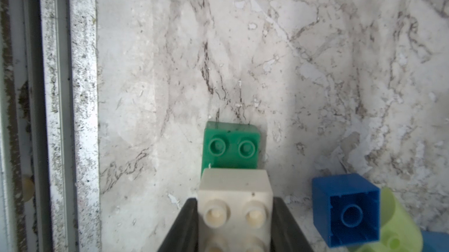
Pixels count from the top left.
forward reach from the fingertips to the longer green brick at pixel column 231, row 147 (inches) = 1
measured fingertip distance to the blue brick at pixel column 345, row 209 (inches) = 3
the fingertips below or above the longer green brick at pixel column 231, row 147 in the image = below
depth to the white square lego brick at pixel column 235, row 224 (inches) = 3
